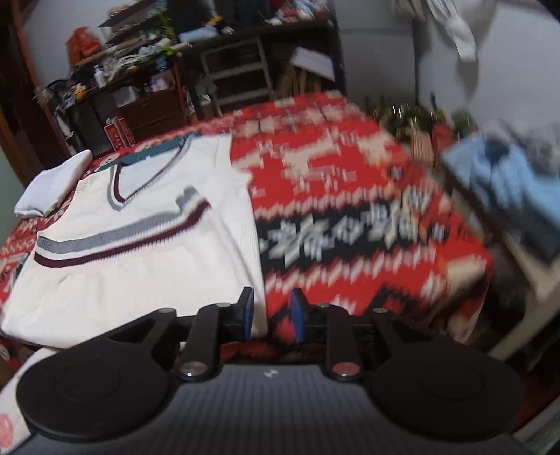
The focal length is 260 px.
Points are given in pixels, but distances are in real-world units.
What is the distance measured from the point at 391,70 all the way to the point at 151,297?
1.824m

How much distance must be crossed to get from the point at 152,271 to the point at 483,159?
482mm

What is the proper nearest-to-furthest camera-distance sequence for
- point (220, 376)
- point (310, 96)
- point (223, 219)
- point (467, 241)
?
point (220, 376)
point (467, 241)
point (223, 219)
point (310, 96)

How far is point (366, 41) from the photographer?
1.214 meters

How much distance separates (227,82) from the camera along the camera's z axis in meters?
1.738

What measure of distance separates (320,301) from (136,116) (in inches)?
81.00

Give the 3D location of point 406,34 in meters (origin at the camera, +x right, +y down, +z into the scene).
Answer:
(0.879, -1.266, 1.151)

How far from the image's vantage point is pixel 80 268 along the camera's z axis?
27.7 centimetres

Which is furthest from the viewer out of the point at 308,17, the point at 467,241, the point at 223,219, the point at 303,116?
the point at 308,17

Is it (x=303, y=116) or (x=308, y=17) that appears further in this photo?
(x=308, y=17)

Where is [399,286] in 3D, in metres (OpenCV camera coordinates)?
(0.108, 0.046, 0.196)

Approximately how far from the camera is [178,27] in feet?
4.039

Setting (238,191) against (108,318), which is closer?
(108,318)

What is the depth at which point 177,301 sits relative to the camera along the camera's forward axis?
0.218 metres

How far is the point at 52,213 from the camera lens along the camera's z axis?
1.482 feet

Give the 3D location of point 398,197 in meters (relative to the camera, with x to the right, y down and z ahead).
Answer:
(0.146, -0.038, 0.271)

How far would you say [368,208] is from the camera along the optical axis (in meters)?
0.268

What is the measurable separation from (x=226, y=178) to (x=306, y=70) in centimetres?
146.0

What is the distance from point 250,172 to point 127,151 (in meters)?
0.441

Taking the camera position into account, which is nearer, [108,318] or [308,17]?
[108,318]

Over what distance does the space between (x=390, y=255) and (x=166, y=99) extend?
1.882 m

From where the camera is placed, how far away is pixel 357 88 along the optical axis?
56.81 inches

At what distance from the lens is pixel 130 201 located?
0.362m
